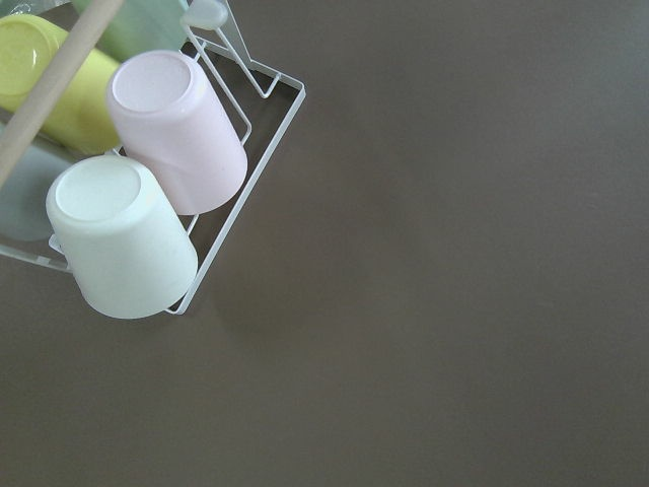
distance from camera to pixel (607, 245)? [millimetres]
450 millimetres
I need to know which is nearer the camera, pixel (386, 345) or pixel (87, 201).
pixel (87, 201)
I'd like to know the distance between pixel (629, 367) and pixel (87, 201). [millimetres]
465 millimetres
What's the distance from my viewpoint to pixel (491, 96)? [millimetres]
498 millimetres
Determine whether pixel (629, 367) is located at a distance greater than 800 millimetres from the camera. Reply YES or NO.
NO
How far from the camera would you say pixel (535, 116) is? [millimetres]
487 millimetres
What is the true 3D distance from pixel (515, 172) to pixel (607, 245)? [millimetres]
110 millimetres
